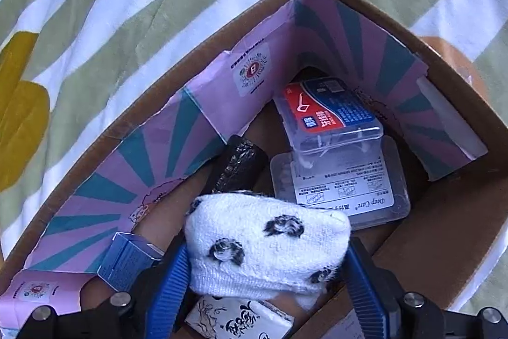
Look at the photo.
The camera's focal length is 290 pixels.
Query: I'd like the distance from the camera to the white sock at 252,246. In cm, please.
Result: 10.4 cm from the camera.
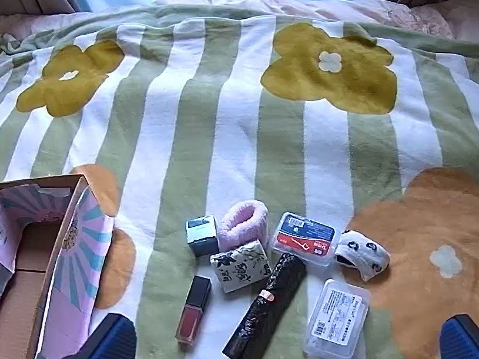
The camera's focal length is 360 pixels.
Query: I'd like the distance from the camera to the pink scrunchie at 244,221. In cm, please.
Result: 44.7 cm from the camera.
